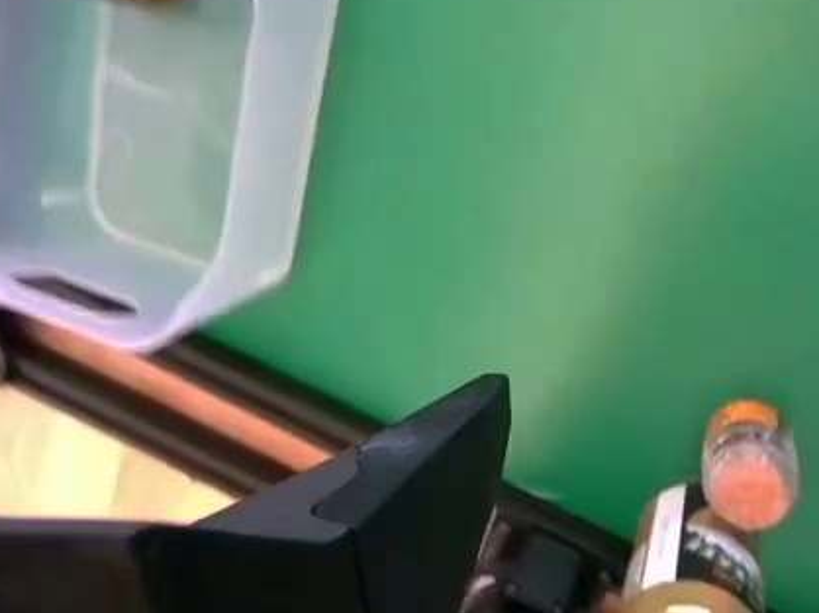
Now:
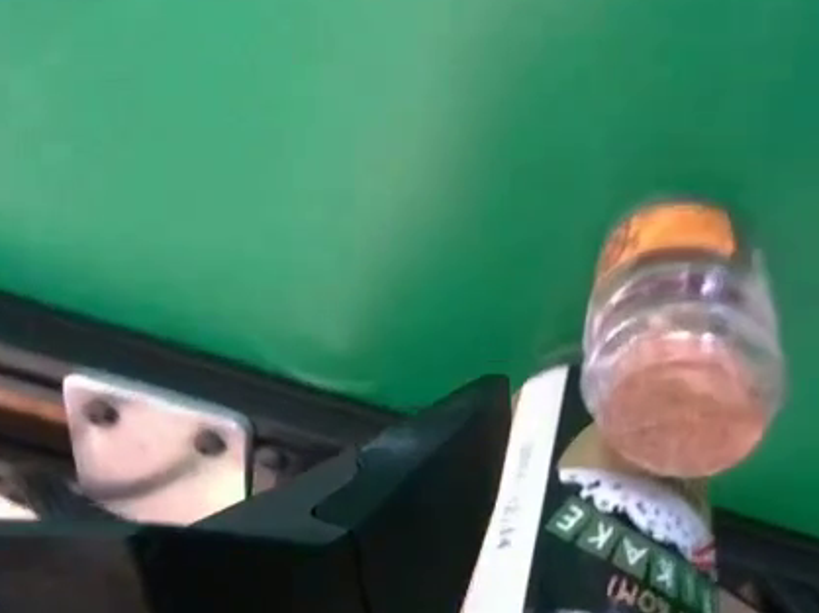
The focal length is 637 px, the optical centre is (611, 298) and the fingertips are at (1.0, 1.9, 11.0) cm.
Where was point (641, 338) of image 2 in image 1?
[730, 457]
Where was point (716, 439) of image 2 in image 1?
[765, 507]
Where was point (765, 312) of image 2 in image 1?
[791, 454]
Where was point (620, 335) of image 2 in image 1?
[720, 456]
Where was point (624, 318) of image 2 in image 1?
[722, 449]
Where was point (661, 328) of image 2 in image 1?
[740, 452]
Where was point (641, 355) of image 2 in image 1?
[730, 465]
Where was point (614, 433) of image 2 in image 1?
[717, 503]
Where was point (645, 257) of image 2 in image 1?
[734, 423]
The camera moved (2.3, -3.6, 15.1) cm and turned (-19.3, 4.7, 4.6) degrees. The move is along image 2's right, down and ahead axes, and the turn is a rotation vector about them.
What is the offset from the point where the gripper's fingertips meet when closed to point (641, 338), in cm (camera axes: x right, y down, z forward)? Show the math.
Match in image 1: (730, 457)
Lens distortion: small
Without the rotation = (730, 457) rotated by (19.3, -4.7, -4.6) degrees = (677, 231)
Shift in y = 231 - 338 = -107 px
Pixels from centre = 231 - 298 = -67 px
Depth = (focal length * move down - pixels from centre * move ahead) / shift = (637 * (-3.6) - (-67) * 15.1) / (-107) = (-2293.2 - (-1011.7)) / (-107) = -1281.5 / (-107) = 12.0 cm
Right of the camera = (x - centre x) * depth / focal length = (641 - 611) * 12.0 / 637 = 0.6 cm
Down from the camera = (y - centre y) * depth / focal length = (338 - 298) * 12.0 / 637 = 0.8 cm
From the fingertips = (right, down, depth) - fingertips = (0.6, 0.8, 12.0) - (1.0, 1.9, 11.0) = (-0.4, -1.1, 1.0) cm
Between the fingers? maybe
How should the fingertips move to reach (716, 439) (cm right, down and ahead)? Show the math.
Match in image 1: (765, 507)
Lens distortion: small
Without the rotation = (765, 507) rotated by (19.3, -4.7, -4.6) degrees = (711, 274)
Shift in y = 274 - 439 = -165 px
Pixels from centre = 274 - 298 = -24 px
Depth = (focal length * move down - pixels from centre * move ahead) / shift = (637 * (-3.6) - (-24) * 15.1) / (-165) = (-2293.2 - (-362.4)) / (-165) = -1930.8 / (-165) = 11.7 cm
Right of the camera = (x - centre x) * depth / focal length = (716 - 611) * 11.7 / 637 = 1.9 cm
Down from the camera = (y - centre y) * depth / focal length = (439 - 298) * 11.7 / 637 = 2.6 cm
From the fingertips = (right, down, depth) - fingertips = (1.9, 2.6, 11.7) - (1.0, 1.9, 11.0) = (0.9, 0.7, 0.7) cm
Between the fingers? yes
